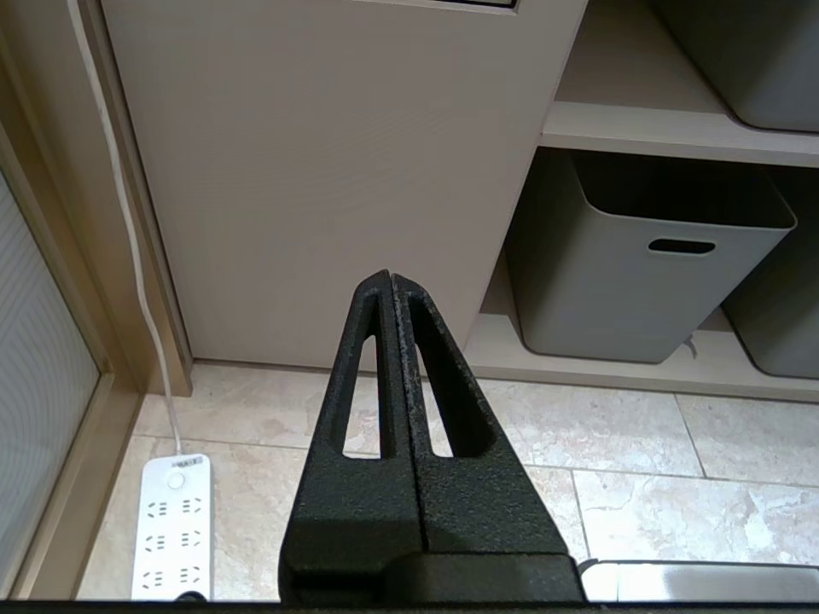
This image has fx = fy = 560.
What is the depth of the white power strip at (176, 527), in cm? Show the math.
Physical size ≈ 9.7 cm
Opposite edges: (137, 527), (211, 528)
Apparent size = √((211 - 137)² + (528 - 527)²) = 74 px
Distance from the camera = focal length · physical size / apparent size = 560 · 9.7 / 74 = 73.4 cm
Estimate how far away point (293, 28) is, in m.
0.486
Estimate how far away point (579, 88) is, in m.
0.629
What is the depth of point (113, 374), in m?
0.765
